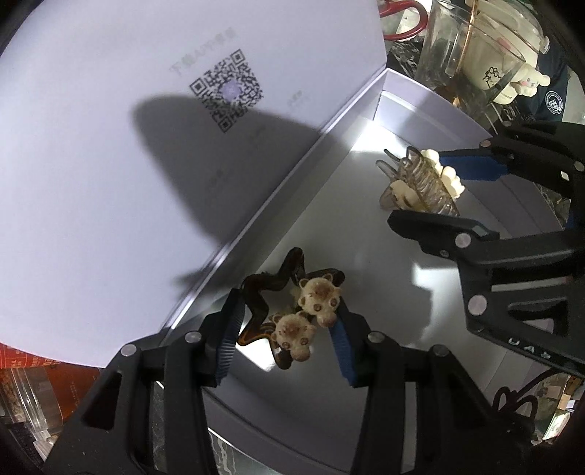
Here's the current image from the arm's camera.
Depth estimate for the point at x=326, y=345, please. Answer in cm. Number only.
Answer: 12.5
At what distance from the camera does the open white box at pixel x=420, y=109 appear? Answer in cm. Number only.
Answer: 11.7
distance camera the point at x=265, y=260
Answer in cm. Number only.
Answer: 14.0
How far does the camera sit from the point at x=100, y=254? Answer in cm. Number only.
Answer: 4.7
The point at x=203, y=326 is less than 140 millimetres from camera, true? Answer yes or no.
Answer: Yes.
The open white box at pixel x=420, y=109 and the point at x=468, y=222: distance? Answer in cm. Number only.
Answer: 9.7
